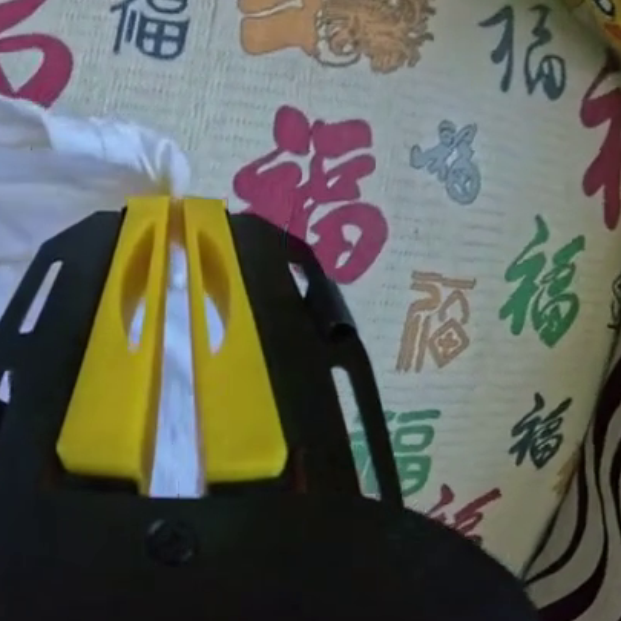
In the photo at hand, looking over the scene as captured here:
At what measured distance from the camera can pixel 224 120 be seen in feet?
0.863

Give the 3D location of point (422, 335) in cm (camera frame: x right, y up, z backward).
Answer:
(8.6, -2.0, -33.6)

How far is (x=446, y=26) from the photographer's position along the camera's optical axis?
297mm

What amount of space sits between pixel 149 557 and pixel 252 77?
28.8 cm

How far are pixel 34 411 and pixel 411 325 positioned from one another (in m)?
0.297

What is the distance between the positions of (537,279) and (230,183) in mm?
274

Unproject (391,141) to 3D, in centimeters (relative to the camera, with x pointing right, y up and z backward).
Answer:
(6.4, 11.8, -30.0)

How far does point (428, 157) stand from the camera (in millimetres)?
310

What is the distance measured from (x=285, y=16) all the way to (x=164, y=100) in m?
0.111

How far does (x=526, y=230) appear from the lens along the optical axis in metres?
0.348

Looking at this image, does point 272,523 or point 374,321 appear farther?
point 374,321

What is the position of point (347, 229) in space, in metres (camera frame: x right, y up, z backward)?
(0.027, 0.056, -0.302)

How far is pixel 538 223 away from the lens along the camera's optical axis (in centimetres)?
35.1

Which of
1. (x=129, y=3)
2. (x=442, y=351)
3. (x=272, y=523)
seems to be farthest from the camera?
(x=442, y=351)

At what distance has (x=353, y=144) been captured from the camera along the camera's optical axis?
11.49 inches

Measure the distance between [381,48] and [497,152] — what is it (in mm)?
126

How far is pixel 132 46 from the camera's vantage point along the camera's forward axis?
235mm

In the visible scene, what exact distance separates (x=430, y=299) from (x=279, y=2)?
247mm

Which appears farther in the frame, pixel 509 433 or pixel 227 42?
pixel 509 433

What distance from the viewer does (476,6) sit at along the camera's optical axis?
0.992 feet

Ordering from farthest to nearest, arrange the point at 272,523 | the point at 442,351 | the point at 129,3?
the point at 442,351 > the point at 129,3 > the point at 272,523

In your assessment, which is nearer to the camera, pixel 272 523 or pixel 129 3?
pixel 272 523

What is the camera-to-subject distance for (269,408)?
7.2 cm
